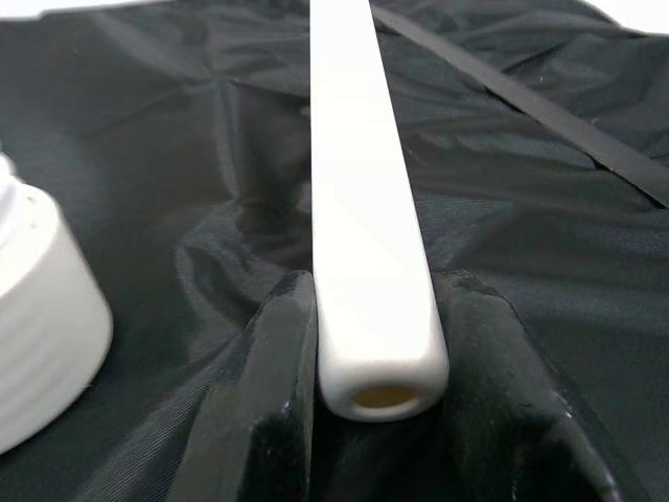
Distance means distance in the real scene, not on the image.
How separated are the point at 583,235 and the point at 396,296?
71 mm

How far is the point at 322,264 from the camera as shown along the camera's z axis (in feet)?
0.28

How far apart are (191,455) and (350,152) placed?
0.08 m

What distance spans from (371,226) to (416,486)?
50 millimetres

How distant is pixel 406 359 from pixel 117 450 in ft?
0.19

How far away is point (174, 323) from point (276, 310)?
47 mm

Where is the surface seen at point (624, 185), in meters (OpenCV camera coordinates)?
(0.092, -0.019, 0.134)

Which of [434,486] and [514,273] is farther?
[514,273]

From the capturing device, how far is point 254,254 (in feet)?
0.40

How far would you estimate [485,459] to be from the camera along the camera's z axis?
61 millimetres

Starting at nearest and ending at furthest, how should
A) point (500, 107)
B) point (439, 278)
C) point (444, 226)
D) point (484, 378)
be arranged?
point (484, 378)
point (439, 278)
point (444, 226)
point (500, 107)

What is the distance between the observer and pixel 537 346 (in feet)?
0.21

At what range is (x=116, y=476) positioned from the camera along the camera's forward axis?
78 mm

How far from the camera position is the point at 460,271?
0.342 feet

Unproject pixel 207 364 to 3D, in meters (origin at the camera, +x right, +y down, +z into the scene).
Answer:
(-0.029, 0.027, 0.097)

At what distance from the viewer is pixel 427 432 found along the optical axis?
82mm

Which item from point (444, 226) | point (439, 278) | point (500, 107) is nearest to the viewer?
point (439, 278)

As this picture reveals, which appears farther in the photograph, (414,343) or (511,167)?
(511,167)

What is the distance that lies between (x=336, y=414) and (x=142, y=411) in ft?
0.14

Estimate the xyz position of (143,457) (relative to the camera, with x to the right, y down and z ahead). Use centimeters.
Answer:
(-3.6, 4.0, 8.1)

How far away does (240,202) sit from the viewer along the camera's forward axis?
14.2 centimetres

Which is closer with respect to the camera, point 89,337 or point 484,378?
point 484,378

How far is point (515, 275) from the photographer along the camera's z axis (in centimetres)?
10.8
